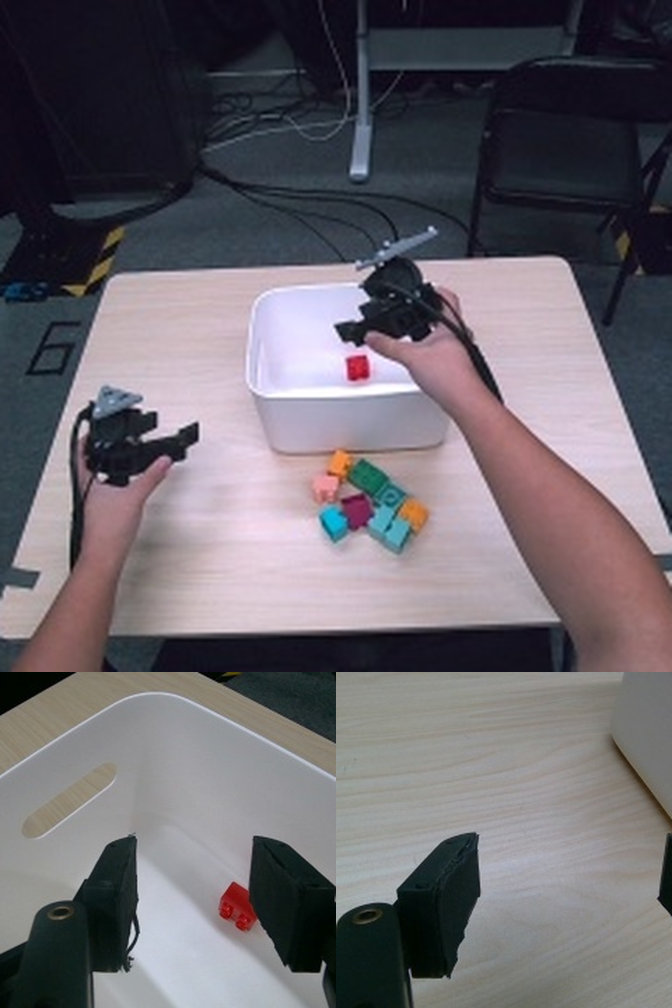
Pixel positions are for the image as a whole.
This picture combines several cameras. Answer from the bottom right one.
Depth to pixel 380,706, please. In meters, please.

roughly 0.260 m

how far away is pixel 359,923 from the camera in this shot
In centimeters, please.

roughly 6.9 cm

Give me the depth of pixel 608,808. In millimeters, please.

roughly 207 mm

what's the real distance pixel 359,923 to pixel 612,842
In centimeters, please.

roughly 15.9 cm

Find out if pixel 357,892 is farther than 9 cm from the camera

yes

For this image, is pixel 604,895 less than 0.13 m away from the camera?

no

